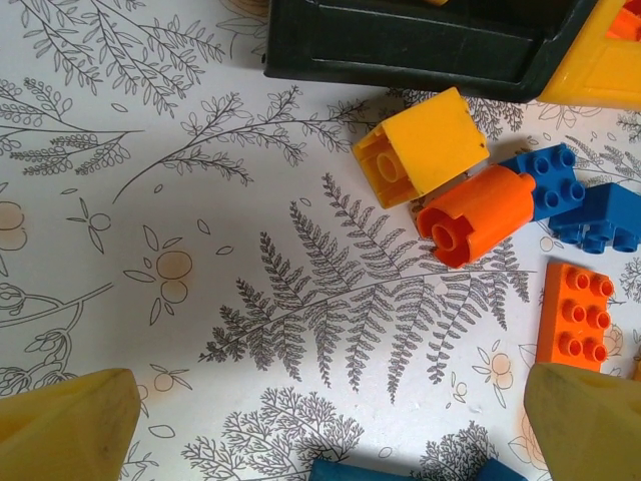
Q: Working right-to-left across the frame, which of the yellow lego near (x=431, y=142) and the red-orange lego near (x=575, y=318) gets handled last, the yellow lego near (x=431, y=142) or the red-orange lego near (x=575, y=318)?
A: The yellow lego.
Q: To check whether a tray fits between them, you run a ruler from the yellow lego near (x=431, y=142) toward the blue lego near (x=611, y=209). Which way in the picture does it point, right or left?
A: Right.
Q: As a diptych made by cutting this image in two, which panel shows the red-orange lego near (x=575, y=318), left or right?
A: Right.
